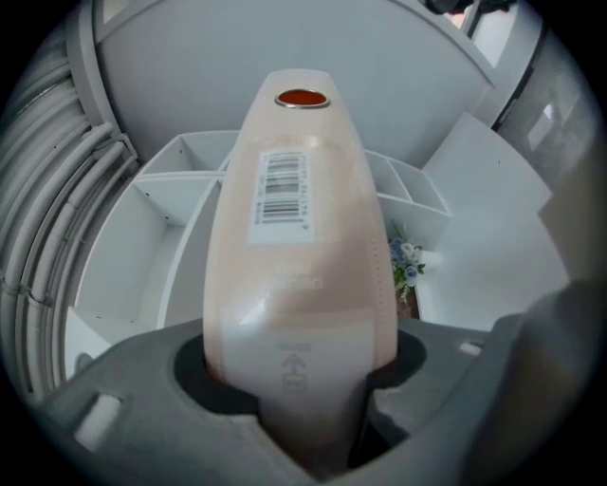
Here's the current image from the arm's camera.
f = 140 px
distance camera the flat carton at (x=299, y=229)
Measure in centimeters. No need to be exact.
7 centimeters.
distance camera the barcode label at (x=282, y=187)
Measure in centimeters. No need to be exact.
8 centimeters.
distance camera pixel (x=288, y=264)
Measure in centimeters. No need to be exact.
7 centimeters.
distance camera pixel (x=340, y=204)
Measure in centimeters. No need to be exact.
8 centimeters.
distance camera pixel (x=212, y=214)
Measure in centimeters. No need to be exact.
31 centimeters.
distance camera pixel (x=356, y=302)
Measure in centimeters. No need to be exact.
6 centimeters.
